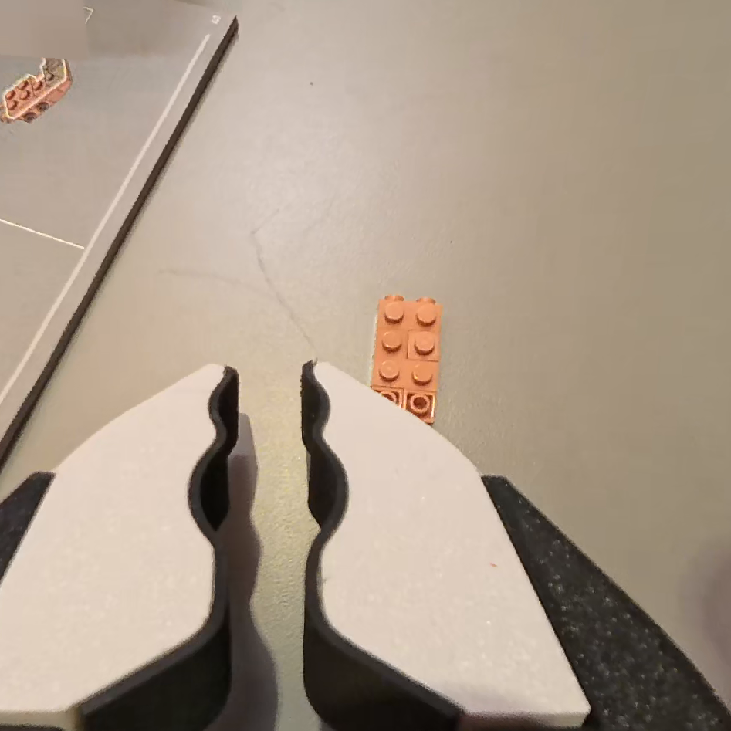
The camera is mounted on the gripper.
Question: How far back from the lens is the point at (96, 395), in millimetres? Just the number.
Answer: 155

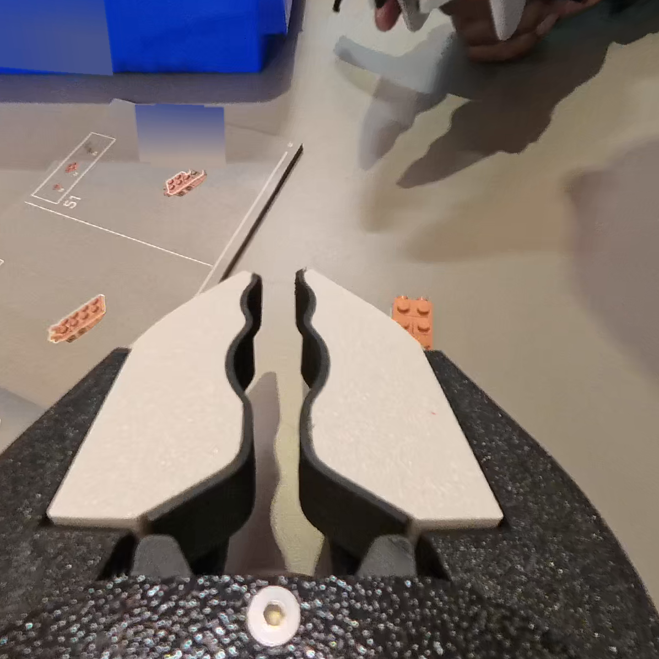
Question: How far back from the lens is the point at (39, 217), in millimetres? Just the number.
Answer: 211

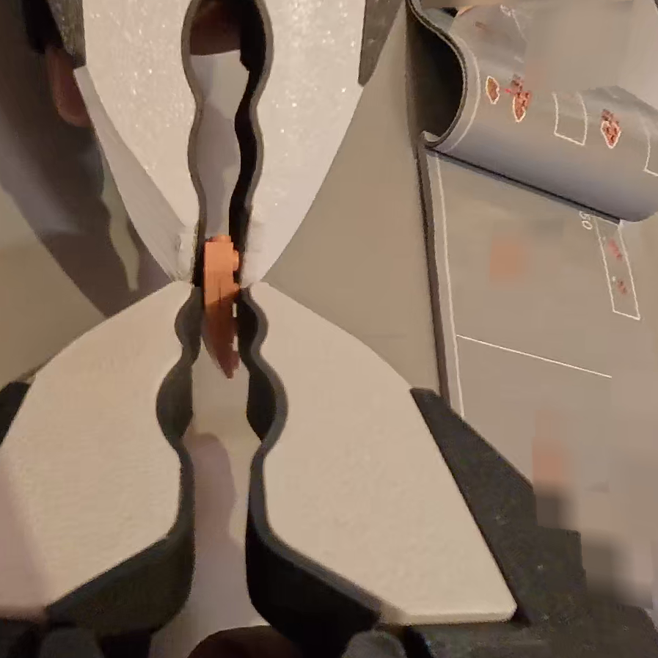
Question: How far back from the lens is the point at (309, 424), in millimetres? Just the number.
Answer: 89

